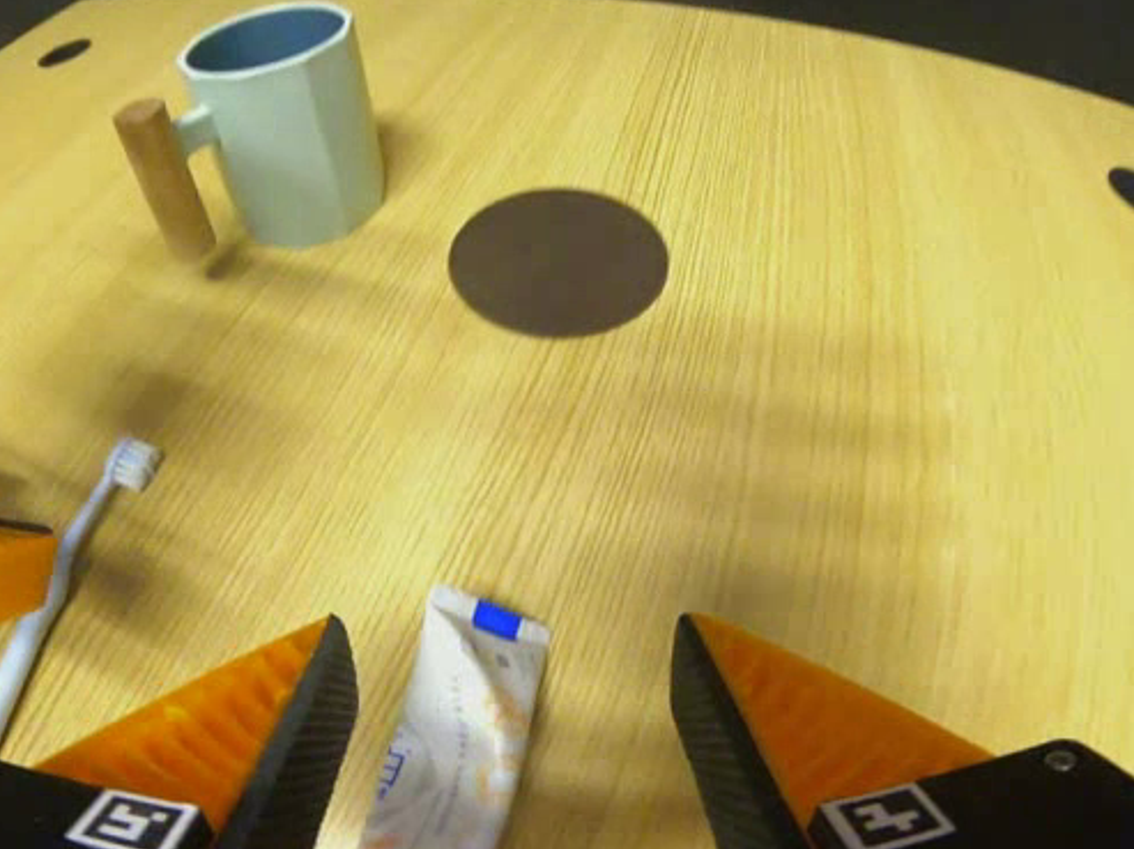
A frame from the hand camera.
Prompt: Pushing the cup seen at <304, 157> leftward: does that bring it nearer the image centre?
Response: No.

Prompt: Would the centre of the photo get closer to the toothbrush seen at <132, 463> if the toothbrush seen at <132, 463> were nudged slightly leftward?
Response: No.

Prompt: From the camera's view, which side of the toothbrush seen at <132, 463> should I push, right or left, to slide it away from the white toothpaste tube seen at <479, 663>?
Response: Right.

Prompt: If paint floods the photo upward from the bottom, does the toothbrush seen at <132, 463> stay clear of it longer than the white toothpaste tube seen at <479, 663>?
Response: Yes.

